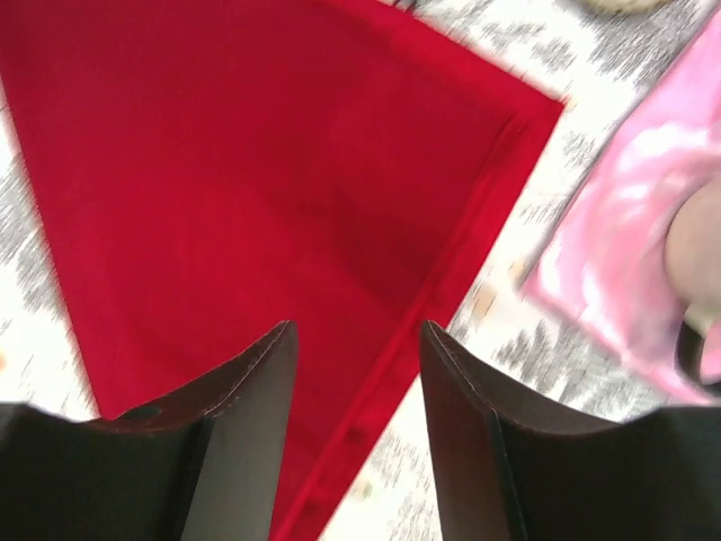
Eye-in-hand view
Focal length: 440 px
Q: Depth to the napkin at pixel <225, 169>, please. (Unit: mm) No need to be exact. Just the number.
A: 272
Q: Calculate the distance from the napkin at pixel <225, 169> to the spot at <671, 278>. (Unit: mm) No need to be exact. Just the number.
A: 260
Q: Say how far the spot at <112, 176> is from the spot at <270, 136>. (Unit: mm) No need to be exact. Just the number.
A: 111
